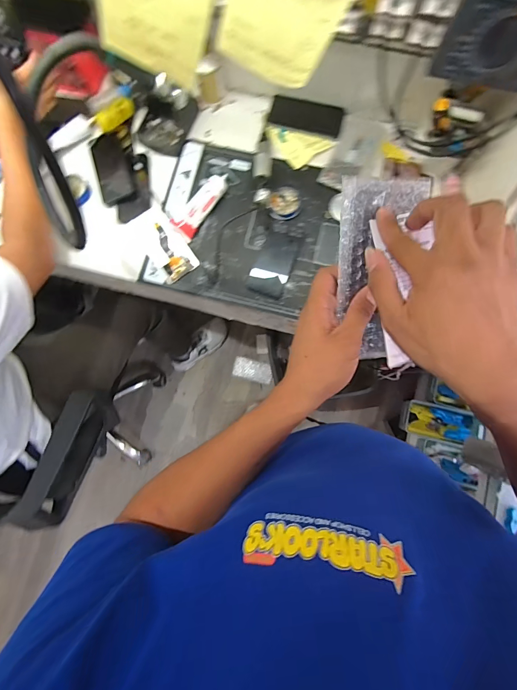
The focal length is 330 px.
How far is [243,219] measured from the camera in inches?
27.15

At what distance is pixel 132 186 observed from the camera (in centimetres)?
69.3

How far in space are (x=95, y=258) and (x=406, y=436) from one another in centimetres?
100.5

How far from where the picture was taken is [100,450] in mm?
1001

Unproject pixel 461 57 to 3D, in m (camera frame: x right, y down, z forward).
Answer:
(0.169, -0.240, 0.278)

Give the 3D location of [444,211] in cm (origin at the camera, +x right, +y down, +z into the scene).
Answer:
(14.0, -10.0, 25.0)

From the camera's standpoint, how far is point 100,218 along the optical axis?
686mm

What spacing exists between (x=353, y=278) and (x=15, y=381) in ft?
2.52

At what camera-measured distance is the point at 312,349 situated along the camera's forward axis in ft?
1.03

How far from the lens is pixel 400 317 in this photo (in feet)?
0.87

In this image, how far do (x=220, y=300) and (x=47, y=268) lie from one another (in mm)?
328

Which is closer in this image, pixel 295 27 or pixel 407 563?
pixel 407 563

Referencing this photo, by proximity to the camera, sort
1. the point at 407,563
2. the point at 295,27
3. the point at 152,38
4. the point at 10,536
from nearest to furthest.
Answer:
the point at 407,563, the point at 295,27, the point at 152,38, the point at 10,536

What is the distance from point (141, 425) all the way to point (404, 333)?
133.0 centimetres

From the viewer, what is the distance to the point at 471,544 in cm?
20.7

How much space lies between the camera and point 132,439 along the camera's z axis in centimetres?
139.4

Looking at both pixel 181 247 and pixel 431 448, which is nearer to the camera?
pixel 181 247

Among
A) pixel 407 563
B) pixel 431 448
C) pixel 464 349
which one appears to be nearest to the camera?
pixel 407 563

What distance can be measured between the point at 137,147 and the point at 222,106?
0.20 metres

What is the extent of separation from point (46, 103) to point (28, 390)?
60.6 centimetres

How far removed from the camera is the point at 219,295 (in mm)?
676

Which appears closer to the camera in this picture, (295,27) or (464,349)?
(464,349)

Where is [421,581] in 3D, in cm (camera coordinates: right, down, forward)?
(8.3, 12.0, 17.0)
